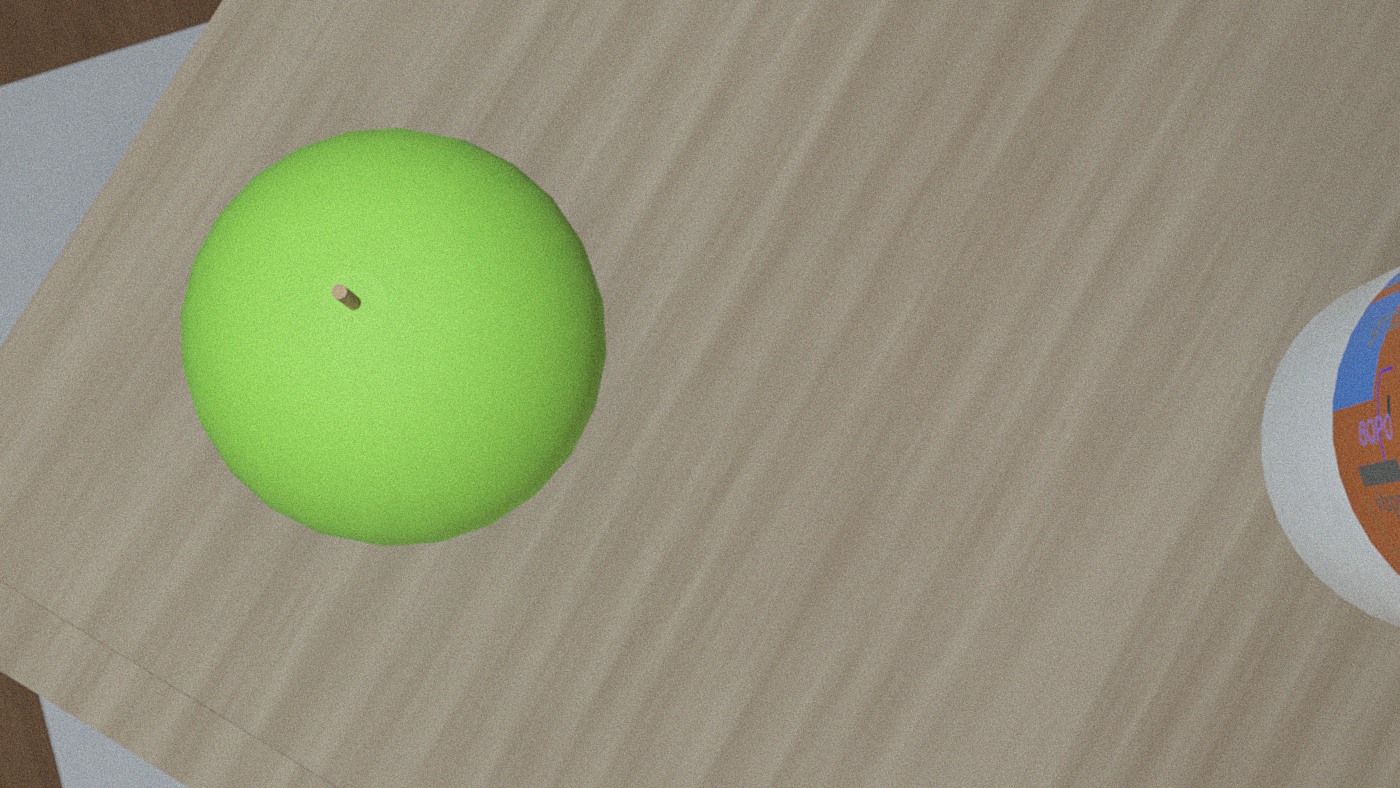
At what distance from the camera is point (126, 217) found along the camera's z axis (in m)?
0.344

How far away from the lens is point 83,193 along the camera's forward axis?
2.707ft

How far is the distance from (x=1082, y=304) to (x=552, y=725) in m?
0.141

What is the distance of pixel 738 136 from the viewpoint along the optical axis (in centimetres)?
34.4

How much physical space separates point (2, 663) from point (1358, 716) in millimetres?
278

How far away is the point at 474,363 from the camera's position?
0.271 metres

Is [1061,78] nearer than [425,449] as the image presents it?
No

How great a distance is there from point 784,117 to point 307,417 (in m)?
0.129

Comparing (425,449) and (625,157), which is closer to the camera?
(425,449)

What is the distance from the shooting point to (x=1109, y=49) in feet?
1.130

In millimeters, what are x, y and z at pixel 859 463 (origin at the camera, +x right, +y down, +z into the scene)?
(33, 14, 334)

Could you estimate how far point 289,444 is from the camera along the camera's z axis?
0.893 feet

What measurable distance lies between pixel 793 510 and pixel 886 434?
2.5 cm

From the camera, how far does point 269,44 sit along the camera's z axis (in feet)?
1.143

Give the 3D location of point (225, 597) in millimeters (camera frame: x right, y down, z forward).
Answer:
(-98, 42, 333)

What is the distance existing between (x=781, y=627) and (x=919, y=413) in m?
0.053

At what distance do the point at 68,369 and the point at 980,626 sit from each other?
198mm

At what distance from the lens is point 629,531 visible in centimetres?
33.3

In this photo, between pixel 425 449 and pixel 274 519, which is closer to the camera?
pixel 425 449

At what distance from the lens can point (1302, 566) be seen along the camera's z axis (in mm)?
330

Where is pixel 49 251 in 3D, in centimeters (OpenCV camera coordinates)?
(-33.2, -7.3, 82.2)
